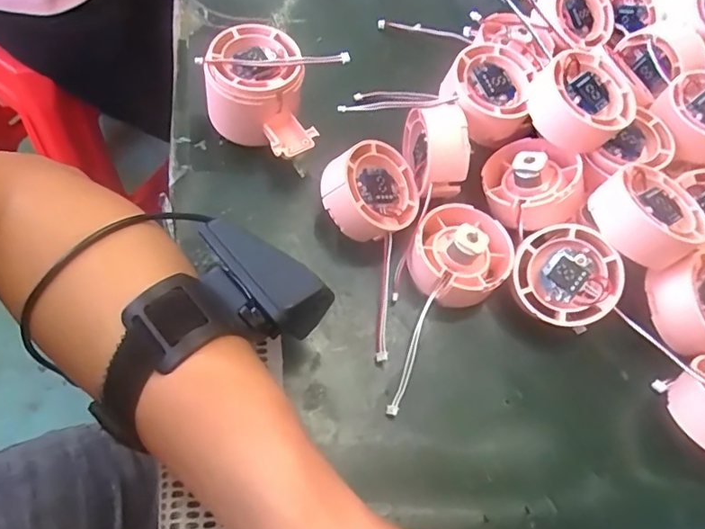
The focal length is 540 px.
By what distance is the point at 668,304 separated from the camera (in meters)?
0.30

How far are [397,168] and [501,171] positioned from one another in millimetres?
69

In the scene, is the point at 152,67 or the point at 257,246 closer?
the point at 257,246

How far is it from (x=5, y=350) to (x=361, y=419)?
93.6 cm

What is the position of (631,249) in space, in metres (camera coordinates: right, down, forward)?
(0.145, -0.008, 0.295)

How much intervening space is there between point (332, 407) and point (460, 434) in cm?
6.6

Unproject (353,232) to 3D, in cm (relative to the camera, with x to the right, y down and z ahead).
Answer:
(0.0, -1.8, 30.6)

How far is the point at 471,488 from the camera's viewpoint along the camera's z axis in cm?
26.8

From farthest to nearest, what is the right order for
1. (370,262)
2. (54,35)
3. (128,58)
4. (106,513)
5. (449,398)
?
(128,58)
(54,35)
(106,513)
(370,262)
(449,398)

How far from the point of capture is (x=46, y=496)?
404 millimetres

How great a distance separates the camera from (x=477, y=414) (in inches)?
11.34

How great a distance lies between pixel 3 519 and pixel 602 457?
0.40 m

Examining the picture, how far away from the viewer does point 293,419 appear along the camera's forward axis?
0.21 m

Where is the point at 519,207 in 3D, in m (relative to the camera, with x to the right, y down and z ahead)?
(0.095, -0.033, 0.320)

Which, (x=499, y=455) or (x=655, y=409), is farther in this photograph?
(x=655, y=409)

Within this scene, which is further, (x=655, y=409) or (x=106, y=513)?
(x=106, y=513)

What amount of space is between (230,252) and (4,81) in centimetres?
62.3

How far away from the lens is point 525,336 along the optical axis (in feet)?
1.04

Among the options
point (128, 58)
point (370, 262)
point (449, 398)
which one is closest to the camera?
point (449, 398)

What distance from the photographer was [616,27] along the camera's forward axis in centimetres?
40.7

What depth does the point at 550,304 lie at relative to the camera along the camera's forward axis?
0.992 ft

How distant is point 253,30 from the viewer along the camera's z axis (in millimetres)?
315

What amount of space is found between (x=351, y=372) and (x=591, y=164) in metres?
0.18
